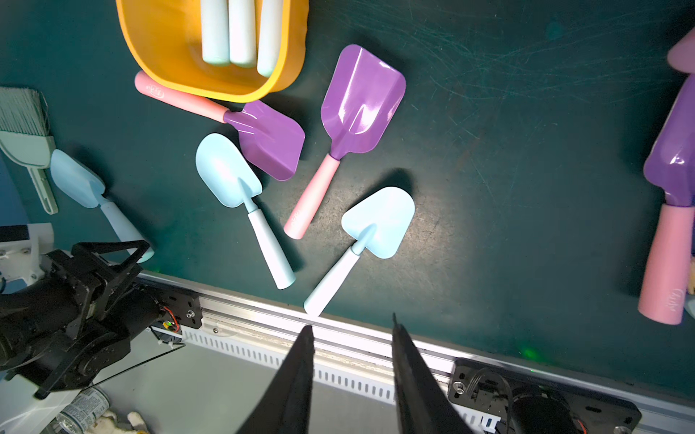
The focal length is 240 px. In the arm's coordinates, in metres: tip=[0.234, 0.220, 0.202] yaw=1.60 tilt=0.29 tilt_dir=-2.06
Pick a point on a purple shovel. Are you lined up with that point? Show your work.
Purple shovel: at (271, 136)
Where the gripper would land: (390, 202)
Error right in the picture ≈ -0.134 m
Error up in the picture ≈ 0.060 m
Picture right, in the arm's axes = (cos(yaw), sin(yaw)) = (cos(1.60), sin(1.60)) = (-0.029, 1.000)
Picture up, in the arm's axes = (-sin(yaw), cos(yaw)) = (-1.000, -0.029)
Move = error right × picture right + error up × picture up = -0.134 × (-0.029, 1.000) + 0.060 × (-1.000, -0.029) = (-0.056, -0.136) m
New position = tip + move = (0.234, 0.220) + (-0.056, -0.136) = (0.178, 0.084) m
Distance to move = √((-0.056)² + (-0.136)²) = 0.147 m
Lined up (within 0.02 m)? 0.147 ≥ 0.02, so no
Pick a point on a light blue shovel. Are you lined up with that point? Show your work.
Light blue shovel: at (377, 220)
Where the gripper would land: (390, 202)
Error right in the picture ≈ -0.014 m
Error up in the picture ≈ -0.024 m
Picture right, in the arm's axes = (cos(yaw), sin(yaw)) = (cos(1.60), sin(1.60)) = (-0.029, 1.000)
Picture up, in the arm's axes = (-sin(yaw), cos(yaw)) = (-1.000, -0.029)
Move = error right × picture right + error up × picture up = -0.014 × (-0.029, 1.000) + (-0.024) × (-1.000, -0.029) = (0.024, -0.013) m
New position = tip + move = (0.234, 0.220) + (0.024, -0.013) = (0.258, 0.207) m
Distance to move = √(0.024² + (-0.013)²) = 0.027 m
Lined up (within 0.02 m)? 0.027 ≥ 0.02, so no
